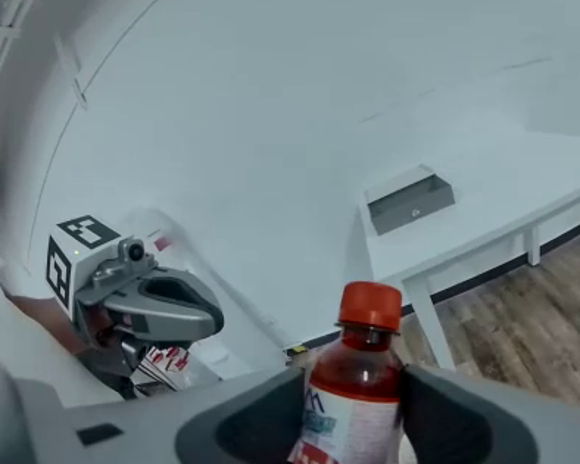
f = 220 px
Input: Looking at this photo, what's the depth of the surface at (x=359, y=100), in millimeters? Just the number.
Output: 794
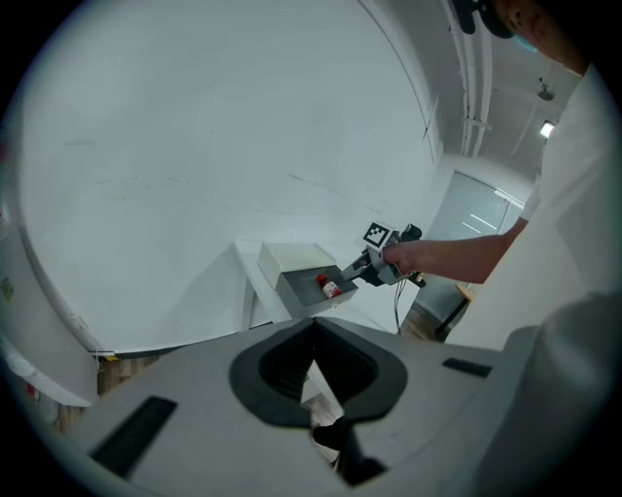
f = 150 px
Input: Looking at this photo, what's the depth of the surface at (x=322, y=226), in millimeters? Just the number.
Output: 821
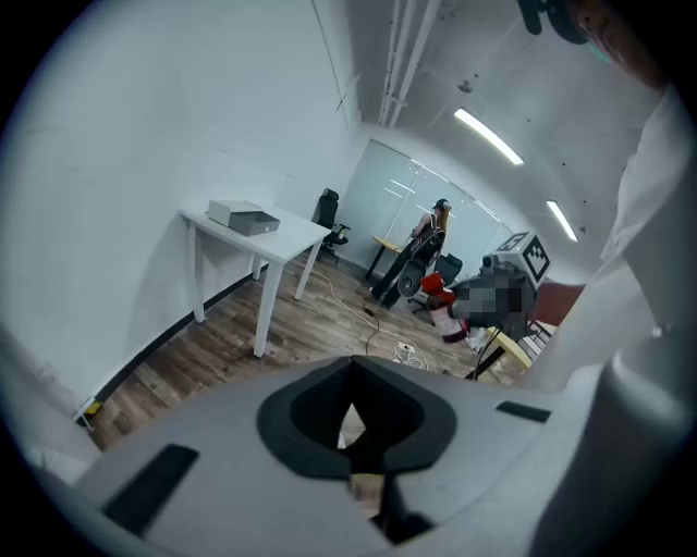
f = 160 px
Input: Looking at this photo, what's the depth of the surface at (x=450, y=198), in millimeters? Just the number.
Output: 2779
